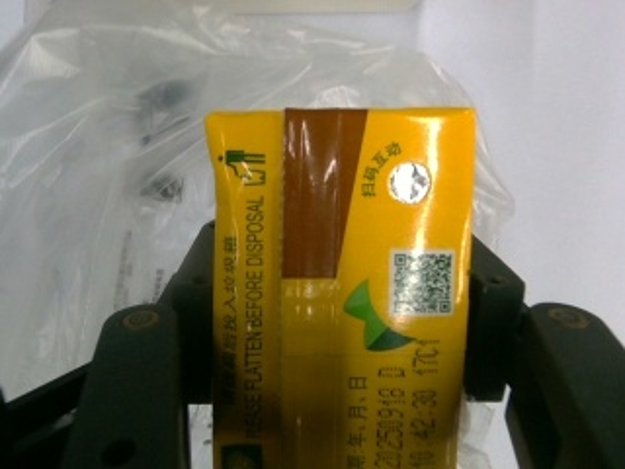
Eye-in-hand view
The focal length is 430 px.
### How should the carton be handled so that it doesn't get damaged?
Grip it gently by its sides so it isn't crushed.

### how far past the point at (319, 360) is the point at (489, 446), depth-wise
Approx. 8.1 inches

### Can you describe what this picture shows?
A black gripper is around a yellow carton with a brown stripe, a green shape and a QR code, with a clear plastic bag on a white surface behind it.

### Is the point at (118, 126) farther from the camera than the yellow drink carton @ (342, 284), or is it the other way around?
The point at (118, 126)

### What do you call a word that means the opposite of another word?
It is called an antonym.

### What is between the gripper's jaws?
A yellow carton

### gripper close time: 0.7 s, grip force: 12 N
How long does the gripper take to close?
0.7 s

